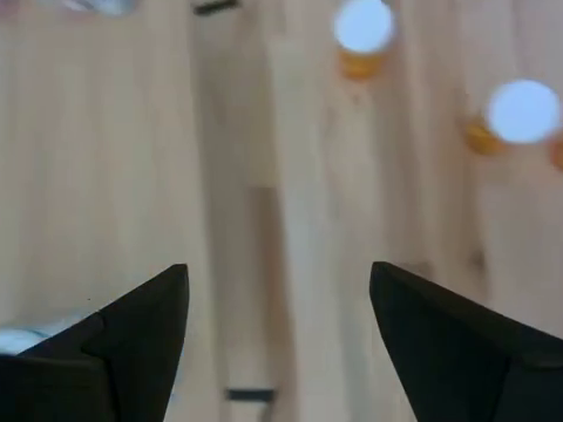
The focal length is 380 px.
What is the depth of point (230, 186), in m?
0.388
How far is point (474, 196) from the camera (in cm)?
33.6
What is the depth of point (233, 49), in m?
0.394
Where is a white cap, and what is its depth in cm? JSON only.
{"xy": [523, 111], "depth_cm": 27.1}
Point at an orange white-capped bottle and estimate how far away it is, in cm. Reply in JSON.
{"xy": [364, 19], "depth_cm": 29.9}
